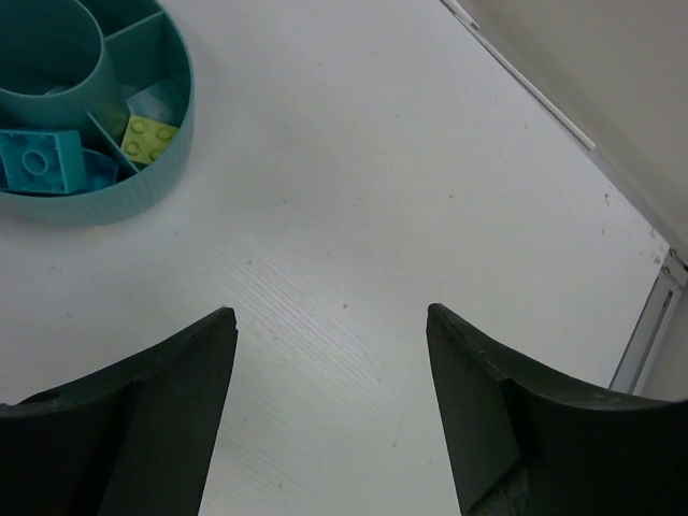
Q1. If the lime brick at <148, 138> is struck on the side facing away from the turquoise brick at <39, 161>, which way does it get knocked from the camera's view, left or right?
A. right
B. left
A1. B. left

Q2. Where should a robot be, right or left of the lime brick at <148, 138>, to pull it away from the side edge of the picture it's nearest?
A. right
B. left
A2. A. right

